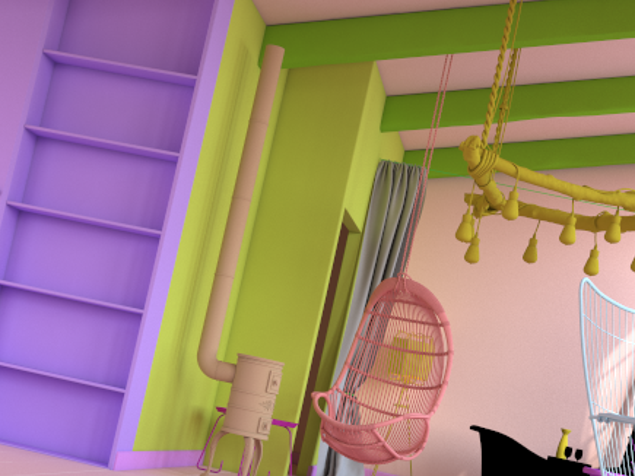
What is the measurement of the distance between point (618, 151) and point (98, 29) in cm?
617

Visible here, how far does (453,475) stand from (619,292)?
2.38 m

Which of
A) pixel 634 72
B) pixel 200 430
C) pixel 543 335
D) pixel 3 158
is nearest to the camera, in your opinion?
pixel 3 158

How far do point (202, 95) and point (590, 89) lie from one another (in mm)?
4087

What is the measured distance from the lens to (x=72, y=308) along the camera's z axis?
7.78m

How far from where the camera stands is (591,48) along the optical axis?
32.1 feet

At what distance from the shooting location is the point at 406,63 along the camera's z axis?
9951 mm

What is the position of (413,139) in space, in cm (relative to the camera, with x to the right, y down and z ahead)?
(92, -93, 1237)

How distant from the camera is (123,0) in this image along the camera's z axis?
805 cm

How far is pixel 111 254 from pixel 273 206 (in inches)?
85.0

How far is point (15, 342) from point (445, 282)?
229 inches

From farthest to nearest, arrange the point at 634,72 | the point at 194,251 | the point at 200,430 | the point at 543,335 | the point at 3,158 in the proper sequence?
the point at 543,335 > the point at 634,72 > the point at 200,430 > the point at 194,251 > the point at 3,158

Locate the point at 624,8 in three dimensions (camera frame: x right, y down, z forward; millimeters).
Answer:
(2012, -1506, 8593)

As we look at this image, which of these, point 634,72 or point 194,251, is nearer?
point 194,251

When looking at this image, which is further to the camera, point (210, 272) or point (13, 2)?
point (210, 272)

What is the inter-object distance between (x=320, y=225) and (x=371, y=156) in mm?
1235

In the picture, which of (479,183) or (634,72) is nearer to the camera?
(479,183)

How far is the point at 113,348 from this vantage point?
25.3ft

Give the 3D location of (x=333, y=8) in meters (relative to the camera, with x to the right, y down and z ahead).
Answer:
(0.11, -1.52, 8.66)

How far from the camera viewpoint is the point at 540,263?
12.6m

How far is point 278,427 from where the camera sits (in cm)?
946

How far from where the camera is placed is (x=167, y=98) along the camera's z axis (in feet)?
25.9

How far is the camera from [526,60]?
10016mm
